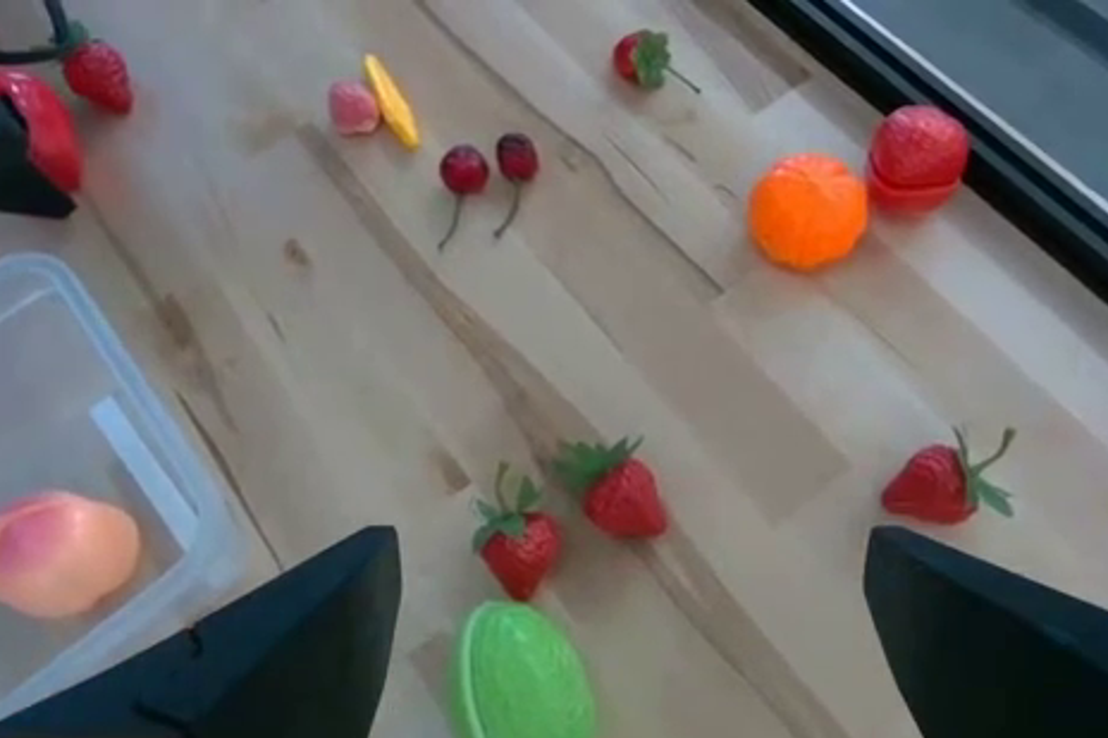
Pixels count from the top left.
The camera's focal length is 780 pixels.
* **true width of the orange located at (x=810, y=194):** 49 mm.
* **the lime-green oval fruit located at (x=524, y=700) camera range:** 266 mm.
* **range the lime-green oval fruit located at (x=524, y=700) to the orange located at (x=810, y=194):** 238 mm.
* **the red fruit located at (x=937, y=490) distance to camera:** 298 mm.
